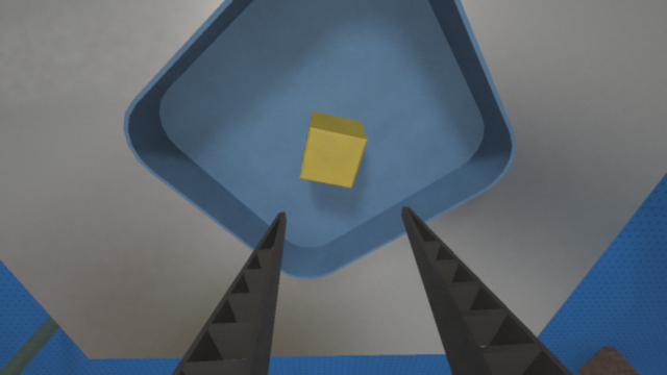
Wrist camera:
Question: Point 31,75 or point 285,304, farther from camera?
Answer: point 285,304

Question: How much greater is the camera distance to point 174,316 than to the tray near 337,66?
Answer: ~6.5 in

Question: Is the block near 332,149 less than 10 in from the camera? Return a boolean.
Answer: true

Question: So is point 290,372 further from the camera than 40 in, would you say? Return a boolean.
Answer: true

